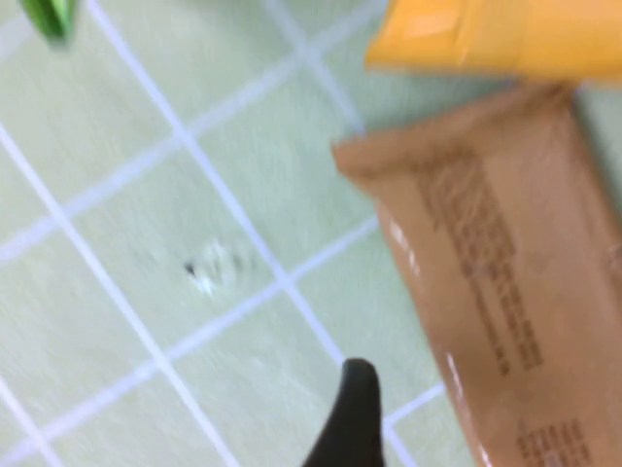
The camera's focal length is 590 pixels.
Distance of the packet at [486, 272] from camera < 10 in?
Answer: yes
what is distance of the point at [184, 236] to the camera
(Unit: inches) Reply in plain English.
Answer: The distance from the camera to the point at [184, 236] is 6.4 in.
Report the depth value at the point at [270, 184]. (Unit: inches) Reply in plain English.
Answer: The distance from the camera to the point at [270, 184] is 6.4 in.
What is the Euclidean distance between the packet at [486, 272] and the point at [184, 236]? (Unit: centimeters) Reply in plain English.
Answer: The distance separating the packet at [486, 272] and the point at [184, 236] is roughly 8.1 cm.
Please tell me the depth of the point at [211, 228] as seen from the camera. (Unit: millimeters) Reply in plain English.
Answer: Relative to the camera, the point at [211, 228] sits at a depth of 162 mm.
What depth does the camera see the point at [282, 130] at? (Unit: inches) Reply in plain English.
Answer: Looking through the camera, the point at [282, 130] is about 6.4 in away.
